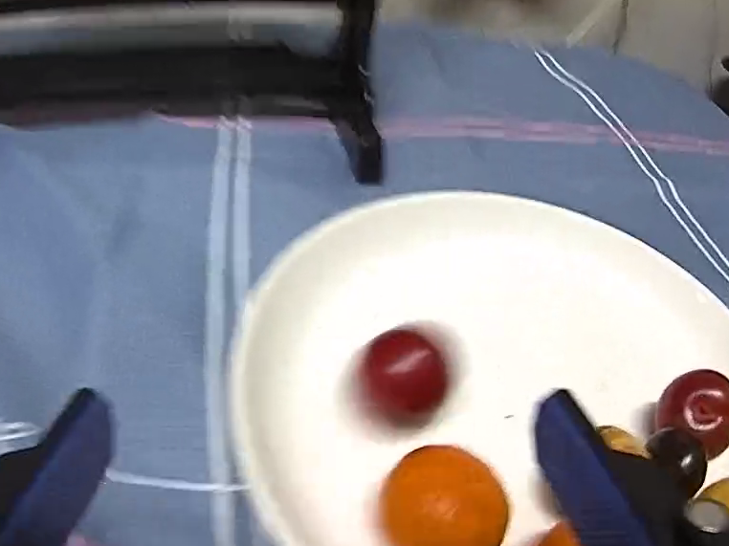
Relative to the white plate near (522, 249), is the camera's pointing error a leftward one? yes
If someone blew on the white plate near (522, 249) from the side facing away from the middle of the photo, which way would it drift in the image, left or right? left
